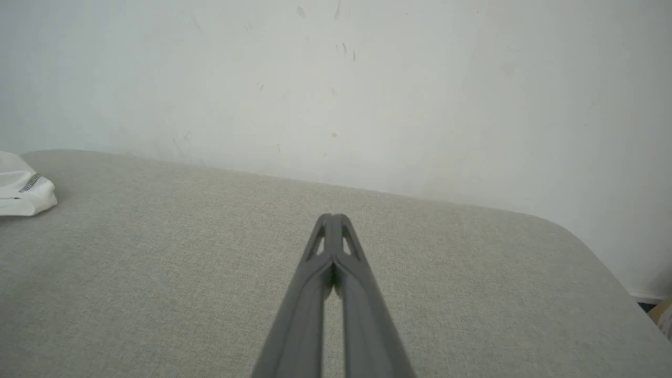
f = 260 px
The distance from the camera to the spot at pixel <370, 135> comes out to 545 mm.
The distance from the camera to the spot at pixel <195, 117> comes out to 590 mm.
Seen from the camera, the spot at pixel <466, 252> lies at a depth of 333 mm.
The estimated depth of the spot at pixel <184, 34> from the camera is 492 mm.
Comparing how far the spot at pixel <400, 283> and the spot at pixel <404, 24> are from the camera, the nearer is the spot at pixel <400, 283>.
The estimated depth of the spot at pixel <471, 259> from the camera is 323 mm.
